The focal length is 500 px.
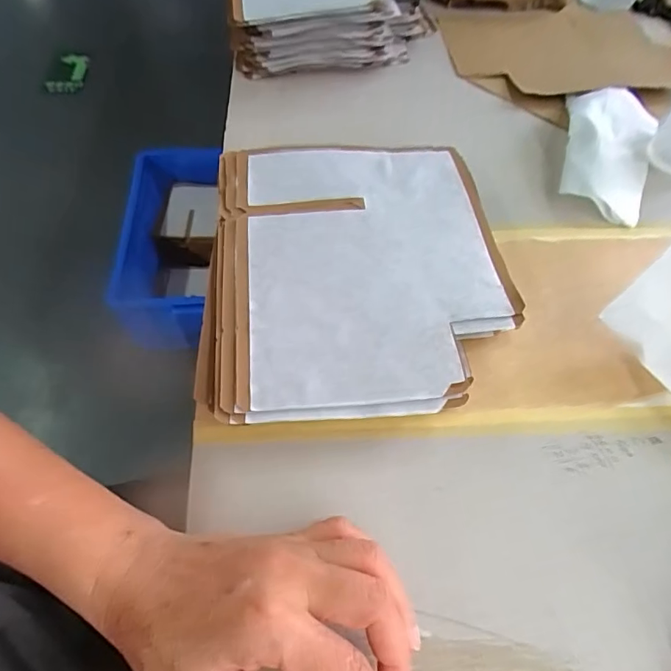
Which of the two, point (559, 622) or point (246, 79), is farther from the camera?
point (246, 79)

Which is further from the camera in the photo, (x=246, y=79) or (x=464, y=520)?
(x=246, y=79)

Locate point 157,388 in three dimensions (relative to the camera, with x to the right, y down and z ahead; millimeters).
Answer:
(-809, 243, 2266)

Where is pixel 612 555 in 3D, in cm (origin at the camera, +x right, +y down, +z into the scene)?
(15.6, 12.4, 28.0)

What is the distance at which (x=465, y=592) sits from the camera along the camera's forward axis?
26.9cm

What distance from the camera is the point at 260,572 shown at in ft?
0.705

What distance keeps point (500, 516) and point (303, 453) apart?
0.123m

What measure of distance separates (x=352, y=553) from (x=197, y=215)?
1.163 m

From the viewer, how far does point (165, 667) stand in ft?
0.680

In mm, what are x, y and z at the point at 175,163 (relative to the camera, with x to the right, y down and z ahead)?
(-423, -454, 1317)

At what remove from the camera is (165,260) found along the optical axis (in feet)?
4.129

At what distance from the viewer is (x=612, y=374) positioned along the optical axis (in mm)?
347

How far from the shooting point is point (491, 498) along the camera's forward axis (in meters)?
0.297

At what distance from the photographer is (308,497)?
11.63 inches

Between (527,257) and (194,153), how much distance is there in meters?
1.146

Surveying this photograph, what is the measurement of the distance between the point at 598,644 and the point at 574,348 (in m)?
0.185

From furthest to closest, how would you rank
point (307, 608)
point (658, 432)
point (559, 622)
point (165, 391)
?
point (165, 391) → point (658, 432) → point (559, 622) → point (307, 608)

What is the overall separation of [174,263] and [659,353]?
1136mm

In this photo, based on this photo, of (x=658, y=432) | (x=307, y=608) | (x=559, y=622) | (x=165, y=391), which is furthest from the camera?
(x=165, y=391)

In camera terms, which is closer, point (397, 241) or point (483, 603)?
point (483, 603)

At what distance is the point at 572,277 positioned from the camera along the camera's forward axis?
0.397 metres

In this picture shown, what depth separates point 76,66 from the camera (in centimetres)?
170.2

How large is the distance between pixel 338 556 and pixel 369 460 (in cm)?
7.9
